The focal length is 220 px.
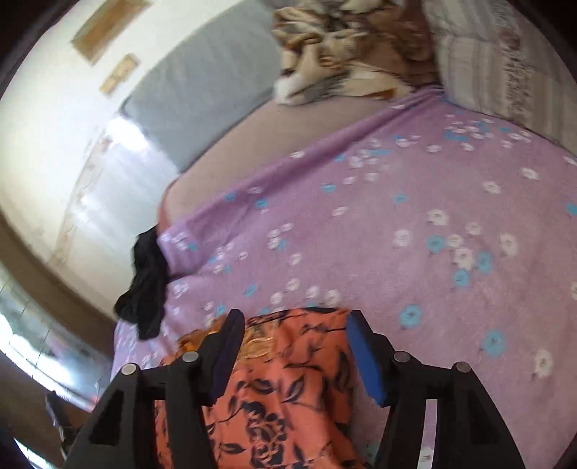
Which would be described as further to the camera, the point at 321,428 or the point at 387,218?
the point at 387,218

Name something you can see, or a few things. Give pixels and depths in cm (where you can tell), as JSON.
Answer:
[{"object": "striped pillow", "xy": [505, 69]}, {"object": "grey cushion", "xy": [202, 90], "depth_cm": 43.7}]

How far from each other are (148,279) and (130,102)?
1.826ft

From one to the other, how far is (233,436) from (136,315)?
484mm

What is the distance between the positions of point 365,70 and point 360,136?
0.580 feet

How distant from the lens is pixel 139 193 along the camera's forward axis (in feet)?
5.282

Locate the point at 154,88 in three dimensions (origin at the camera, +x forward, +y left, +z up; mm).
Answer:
(410, 399, 479)

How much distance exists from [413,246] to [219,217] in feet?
1.316

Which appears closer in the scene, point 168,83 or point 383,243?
point 383,243

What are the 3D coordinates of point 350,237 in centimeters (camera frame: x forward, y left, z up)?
(27.5, -7.4, 2.0)

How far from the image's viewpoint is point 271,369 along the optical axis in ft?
0.640

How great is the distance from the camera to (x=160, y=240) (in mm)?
512

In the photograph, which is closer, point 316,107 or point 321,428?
point 321,428

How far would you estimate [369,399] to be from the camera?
144 mm

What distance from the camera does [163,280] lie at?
20.77 inches

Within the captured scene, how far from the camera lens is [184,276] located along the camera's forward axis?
498 millimetres

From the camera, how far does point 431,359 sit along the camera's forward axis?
0.134 m

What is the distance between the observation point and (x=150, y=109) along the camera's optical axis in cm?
43.8
